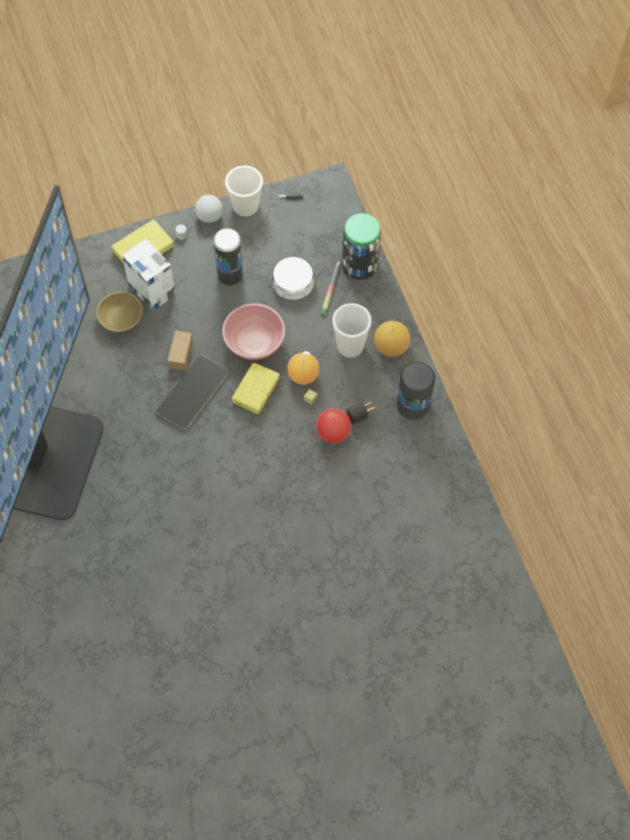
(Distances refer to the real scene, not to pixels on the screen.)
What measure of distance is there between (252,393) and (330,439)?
0.599 ft

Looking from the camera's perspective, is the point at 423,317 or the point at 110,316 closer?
the point at 110,316

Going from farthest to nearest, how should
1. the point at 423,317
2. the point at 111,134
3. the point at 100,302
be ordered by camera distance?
the point at 111,134, the point at 423,317, the point at 100,302

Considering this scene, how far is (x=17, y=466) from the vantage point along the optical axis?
245.5 cm

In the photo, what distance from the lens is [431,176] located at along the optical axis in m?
3.742

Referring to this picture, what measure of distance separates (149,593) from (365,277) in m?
0.785

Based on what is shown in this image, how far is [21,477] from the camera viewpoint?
2494mm

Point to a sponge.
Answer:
[255,389]

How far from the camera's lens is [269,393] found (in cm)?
269.4

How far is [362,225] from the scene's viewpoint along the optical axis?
2725 millimetres

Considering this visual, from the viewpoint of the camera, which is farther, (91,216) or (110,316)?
(91,216)

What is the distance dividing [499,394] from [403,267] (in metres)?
0.438

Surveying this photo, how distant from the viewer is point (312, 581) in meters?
2.545

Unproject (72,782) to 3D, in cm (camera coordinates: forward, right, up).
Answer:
(238.1, -41.7, -62.3)

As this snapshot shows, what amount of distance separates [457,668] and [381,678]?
0.449 feet

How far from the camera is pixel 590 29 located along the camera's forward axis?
3972mm

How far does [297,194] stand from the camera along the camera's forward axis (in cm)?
291.0

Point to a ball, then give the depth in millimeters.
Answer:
(208, 208), 2843 millimeters

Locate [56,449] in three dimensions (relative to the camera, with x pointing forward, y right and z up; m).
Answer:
(2.648, -0.495, -0.056)
